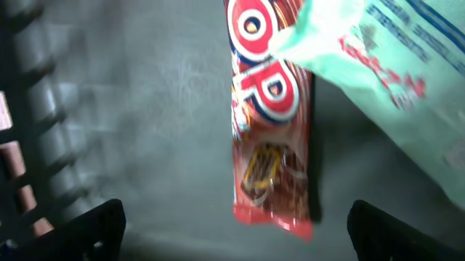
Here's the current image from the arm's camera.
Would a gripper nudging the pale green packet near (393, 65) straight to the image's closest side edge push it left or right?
right
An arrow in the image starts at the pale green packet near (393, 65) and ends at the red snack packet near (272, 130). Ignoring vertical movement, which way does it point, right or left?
left
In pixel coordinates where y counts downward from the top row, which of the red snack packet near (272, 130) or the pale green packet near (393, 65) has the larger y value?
the red snack packet
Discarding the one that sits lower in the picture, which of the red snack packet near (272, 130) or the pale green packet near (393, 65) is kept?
the pale green packet
